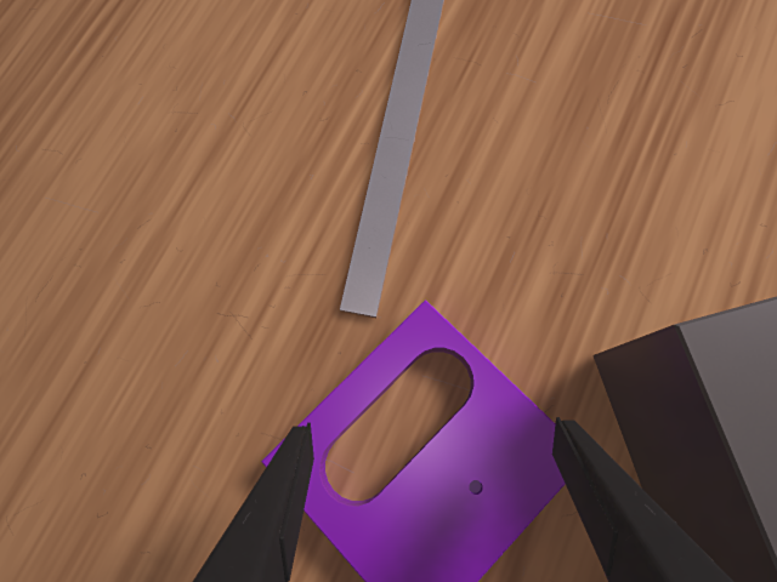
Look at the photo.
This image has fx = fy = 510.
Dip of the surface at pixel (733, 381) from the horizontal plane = 0°
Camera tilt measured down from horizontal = 75°
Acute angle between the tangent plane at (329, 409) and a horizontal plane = 0°
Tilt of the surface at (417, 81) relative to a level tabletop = 0°
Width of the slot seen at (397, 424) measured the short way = 2 cm
